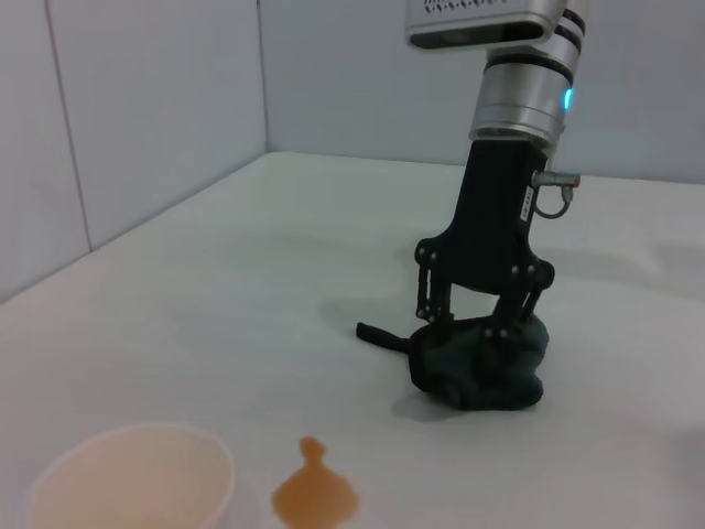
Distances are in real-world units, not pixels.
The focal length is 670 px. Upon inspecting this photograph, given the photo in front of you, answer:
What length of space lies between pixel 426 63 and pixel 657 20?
0.26 metres

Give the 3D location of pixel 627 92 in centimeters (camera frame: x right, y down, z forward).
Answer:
(32.9, -20.5, 79.2)

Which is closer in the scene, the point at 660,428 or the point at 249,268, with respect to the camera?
the point at 660,428

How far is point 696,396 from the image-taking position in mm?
432

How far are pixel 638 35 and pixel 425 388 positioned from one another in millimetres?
563

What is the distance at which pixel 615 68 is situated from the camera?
784mm

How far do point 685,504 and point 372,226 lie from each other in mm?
412

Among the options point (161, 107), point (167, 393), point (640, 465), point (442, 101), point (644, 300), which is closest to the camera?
point (640, 465)

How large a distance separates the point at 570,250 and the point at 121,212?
43.4 centimetres

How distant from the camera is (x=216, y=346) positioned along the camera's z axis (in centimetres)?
48.1

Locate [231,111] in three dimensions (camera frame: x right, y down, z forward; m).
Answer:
(-0.141, -0.194, 0.838)

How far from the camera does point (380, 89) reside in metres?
0.87

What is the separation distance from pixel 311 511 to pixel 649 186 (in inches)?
25.73

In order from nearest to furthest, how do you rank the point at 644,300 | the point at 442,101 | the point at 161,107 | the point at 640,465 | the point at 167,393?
1. the point at 640,465
2. the point at 167,393
3. the point at 644,300
4. the point at 161,107
5. the point at 442,101

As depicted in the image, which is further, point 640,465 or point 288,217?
point 288,217

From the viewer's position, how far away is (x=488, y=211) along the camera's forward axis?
0.39 meters

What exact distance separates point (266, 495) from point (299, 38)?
2.193 ft

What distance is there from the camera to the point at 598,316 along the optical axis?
1.724 feet

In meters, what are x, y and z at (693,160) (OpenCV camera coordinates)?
(0.415, -0.128, 0.809)

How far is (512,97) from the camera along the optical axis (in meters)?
0.38

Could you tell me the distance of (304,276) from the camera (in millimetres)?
588

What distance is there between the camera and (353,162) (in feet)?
2.97
